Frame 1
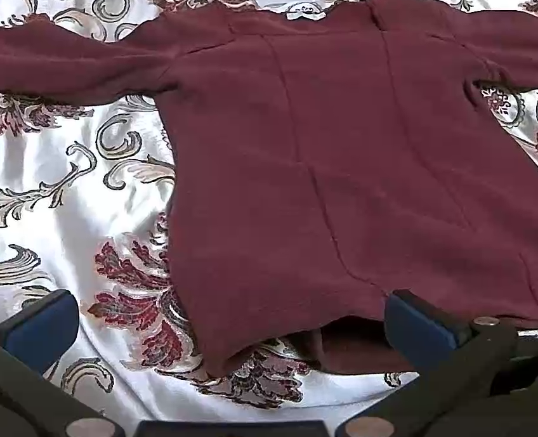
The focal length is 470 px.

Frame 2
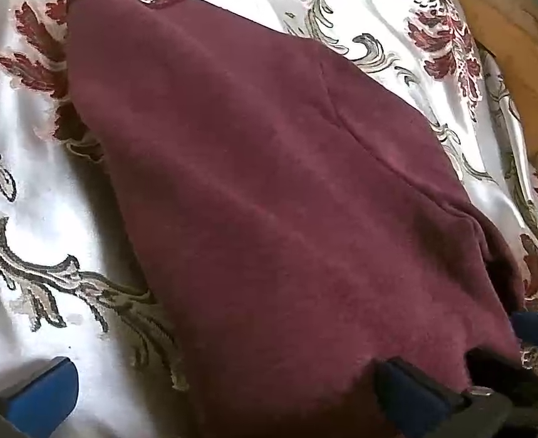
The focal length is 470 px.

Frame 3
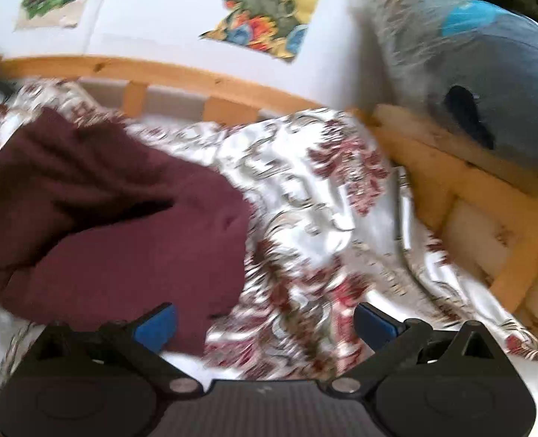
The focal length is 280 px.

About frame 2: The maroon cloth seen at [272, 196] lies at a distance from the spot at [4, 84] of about 13.6 cm.
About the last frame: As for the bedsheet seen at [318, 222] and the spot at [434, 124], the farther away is the spot at [434, 124].
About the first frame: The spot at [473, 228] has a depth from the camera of 34.9 cm.
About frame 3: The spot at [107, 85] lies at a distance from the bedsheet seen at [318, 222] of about 56.1 cm.
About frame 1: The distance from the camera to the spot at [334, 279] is 27.9 cm.
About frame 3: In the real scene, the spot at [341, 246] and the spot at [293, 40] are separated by 57.3 cm, point to point.
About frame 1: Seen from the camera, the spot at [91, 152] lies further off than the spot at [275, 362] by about 15.0 cm.
